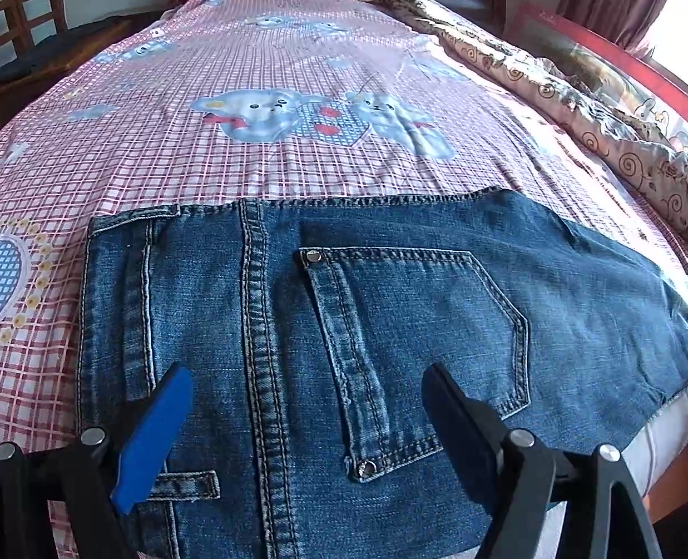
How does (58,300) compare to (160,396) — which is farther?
(58,300)

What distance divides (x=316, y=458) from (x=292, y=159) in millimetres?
229

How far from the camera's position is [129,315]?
0.138 meters

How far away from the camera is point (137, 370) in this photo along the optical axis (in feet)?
0.411

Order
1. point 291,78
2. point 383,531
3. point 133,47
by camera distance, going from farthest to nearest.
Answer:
1. point 133,47
2. point 291,78
3. point 383,531

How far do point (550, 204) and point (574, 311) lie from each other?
175 millimetres

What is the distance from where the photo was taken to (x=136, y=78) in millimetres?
366

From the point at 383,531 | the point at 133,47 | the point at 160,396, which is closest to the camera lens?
the point at 160,396

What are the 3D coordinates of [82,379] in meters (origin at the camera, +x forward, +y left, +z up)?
(0.117, 0.117, -0.046)

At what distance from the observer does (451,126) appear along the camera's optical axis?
413 millimetres

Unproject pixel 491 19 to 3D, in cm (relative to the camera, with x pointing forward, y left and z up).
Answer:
(146.9, -94.4, 153.9)

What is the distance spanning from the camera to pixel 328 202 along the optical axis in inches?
8.59

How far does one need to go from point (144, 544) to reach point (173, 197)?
8.44 inches

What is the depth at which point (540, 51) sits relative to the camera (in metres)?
1.301

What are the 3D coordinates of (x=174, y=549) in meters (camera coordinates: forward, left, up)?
(0.085, 0.059, -0.102)

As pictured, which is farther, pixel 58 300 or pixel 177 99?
pixel 177 99

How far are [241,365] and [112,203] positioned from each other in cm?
16.3

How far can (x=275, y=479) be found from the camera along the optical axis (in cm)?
11.6

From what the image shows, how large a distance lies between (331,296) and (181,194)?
14.0 centimetres

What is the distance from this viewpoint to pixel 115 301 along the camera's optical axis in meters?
0.143

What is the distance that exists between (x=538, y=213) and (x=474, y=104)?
0.367m

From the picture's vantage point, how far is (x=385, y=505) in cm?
11.8

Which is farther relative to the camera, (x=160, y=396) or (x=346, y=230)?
(x=346, y=230)
